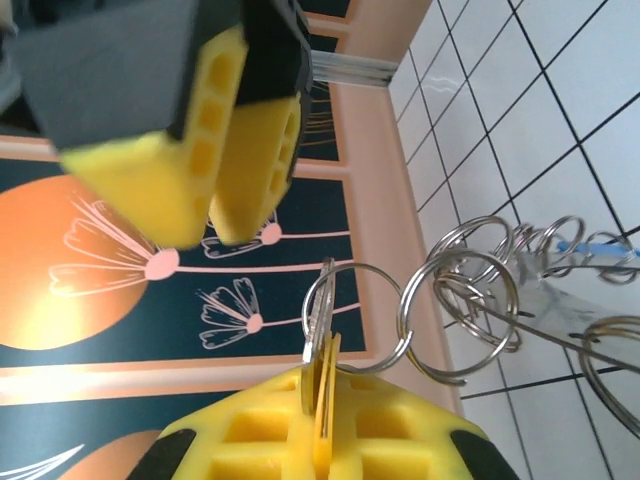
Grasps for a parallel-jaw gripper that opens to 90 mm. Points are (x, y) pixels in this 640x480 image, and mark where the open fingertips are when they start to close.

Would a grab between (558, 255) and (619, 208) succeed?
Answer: No

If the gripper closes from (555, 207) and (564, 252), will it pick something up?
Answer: No

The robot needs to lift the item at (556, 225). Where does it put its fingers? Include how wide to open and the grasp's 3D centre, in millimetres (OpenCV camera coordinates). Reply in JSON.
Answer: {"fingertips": [[570, 211], [583, 256]], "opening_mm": 46, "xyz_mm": [245, -8, 372]}

